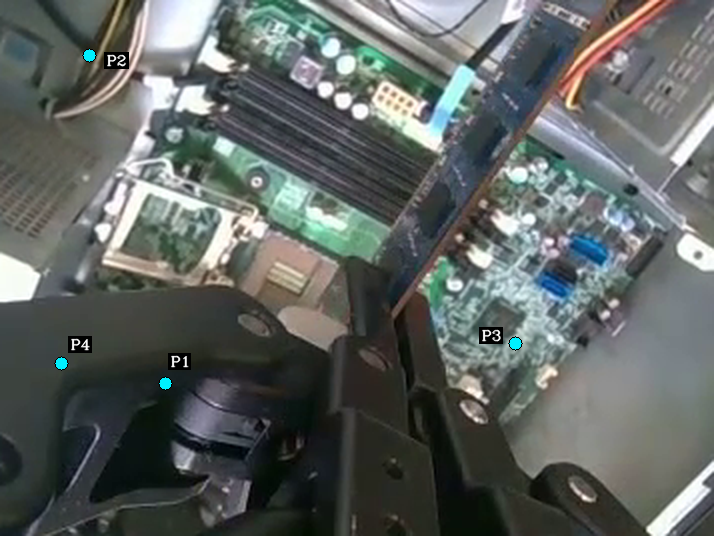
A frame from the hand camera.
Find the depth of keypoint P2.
Roughly 350 millimetres.
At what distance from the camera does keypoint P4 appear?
Roughly 85 millimetres.
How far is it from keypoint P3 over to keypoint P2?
Roughly 252 millimetres.
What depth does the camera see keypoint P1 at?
Roughly 98 millimetres.
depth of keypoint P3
Roughly 423 millimetres.
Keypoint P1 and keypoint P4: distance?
Roughly 16 millimetres.
